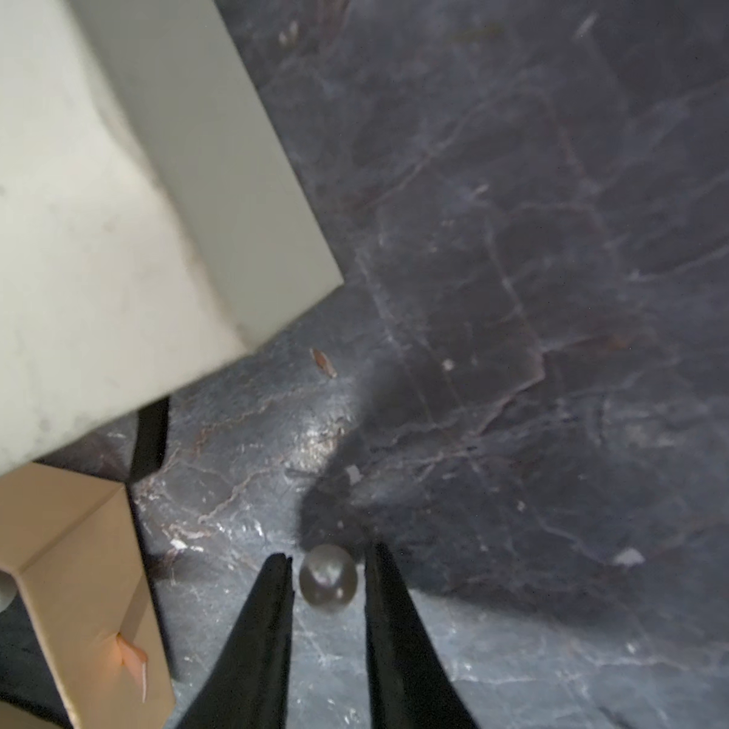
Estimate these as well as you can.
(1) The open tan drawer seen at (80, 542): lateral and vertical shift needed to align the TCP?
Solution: 6.2 cm left, 0.2 cm up
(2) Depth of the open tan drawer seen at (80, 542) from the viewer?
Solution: 10.3 cm
